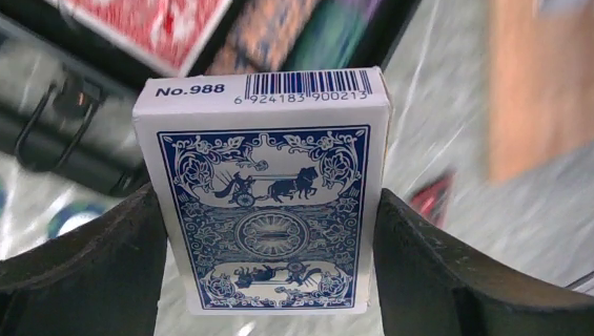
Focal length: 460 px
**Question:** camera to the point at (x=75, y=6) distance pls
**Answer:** About 229mm.

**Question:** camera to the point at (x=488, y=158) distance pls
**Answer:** About 492mm.

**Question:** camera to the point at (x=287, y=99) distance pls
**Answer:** About 116mm.

